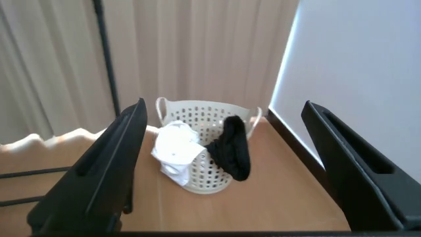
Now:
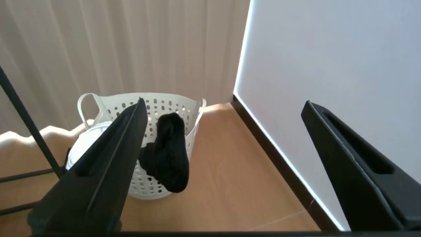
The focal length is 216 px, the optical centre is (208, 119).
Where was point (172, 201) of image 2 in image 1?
[222, 198]
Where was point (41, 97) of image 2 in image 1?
[110, 101]
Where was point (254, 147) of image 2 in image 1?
[291, 157]
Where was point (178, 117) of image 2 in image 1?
[240, 119]
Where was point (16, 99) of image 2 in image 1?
[115, 97]
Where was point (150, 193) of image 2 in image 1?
[206, 187]
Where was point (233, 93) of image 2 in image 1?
[269, 107]
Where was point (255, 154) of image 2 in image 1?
[292, 163]
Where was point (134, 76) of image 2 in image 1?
[188, 87]
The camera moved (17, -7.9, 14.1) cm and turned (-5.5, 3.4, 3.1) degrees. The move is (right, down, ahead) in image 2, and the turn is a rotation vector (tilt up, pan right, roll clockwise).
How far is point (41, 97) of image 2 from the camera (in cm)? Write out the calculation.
Same point in image 1: (110, 101)
Lens distortion: small
With the camera's turn undone = (110, 101) rotated by (5.5, -3.4, -3.1) degrees = (91, 85)
Shift in x = 91 - 41 = 50 px
Pixels from centre = 91 - 208 = -117 px
Depth = (focal length * move right - pixels from centre * move ahead) / shift = (216 * 17 - (-117) * 14.1) / 50 = (3672 - (-1649.7)) / 50 = 5321.7 / 50 = 106.4 cm
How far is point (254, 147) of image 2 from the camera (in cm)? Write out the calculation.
Same point in image 1: (291, 157)
Lens distortion: small
With the camera's turn undone = (291, 157) rotated by (5.5, -3.4, -3.1) degrees = (277, 131)
Shift in x = 277 - 254 = 23 px
Pixels from centre = 277 - 208 = 69 px
Depth = (focal length * move right - pixels from centre * move ahead) / shift = (216 * 17 - 69 * 14.1) / 23 = (3672 - 972.9) / 23 = 2699.1 / 23 = 117.4 cm
